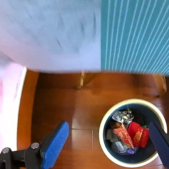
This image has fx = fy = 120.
Measured point to point, the spot at x=31, y=155 and the red packet @ x=139, y=134 are 43.0 cm apart.
From the viewpoint of this photo, the spot at x=79, y=66 is 12.9 cm away.
The z-distance from the camera to the red packet @ x=139, y=134 is 38.3 cm.
From the lens, the crumpled silver-black wrapper @ x=123, y=116 is about 40.6 cm away.
